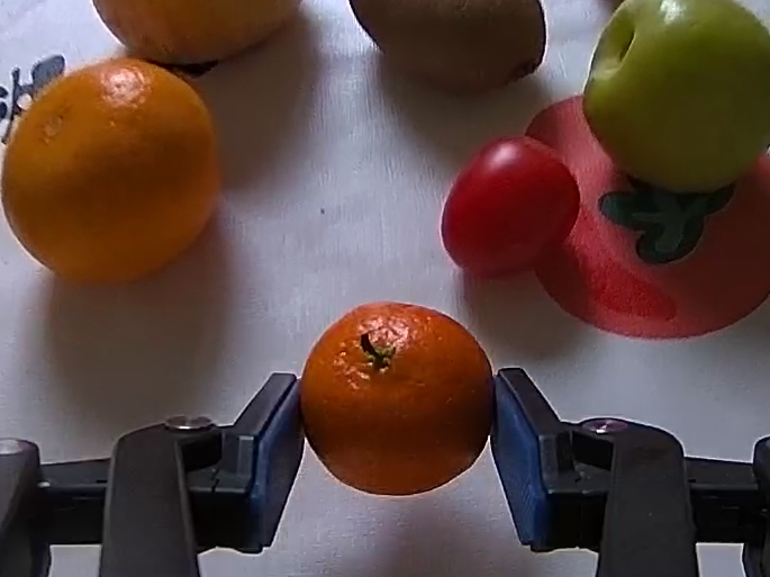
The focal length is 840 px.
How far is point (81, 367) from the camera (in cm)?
20.0
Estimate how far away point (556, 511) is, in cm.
10.0
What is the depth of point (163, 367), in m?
0.20
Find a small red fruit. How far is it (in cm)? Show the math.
Position in the image: (510, 207)
Edges: (454, 262), (559, 157)
Size in pixels = sqrt((559 - 454)^2 + (262 - 157)^2) = 148 px
Real size: about 3.5 cm
Distance = focal length * real size / size in pixels = 840 * 3.5 / 148 = 19.9 cm
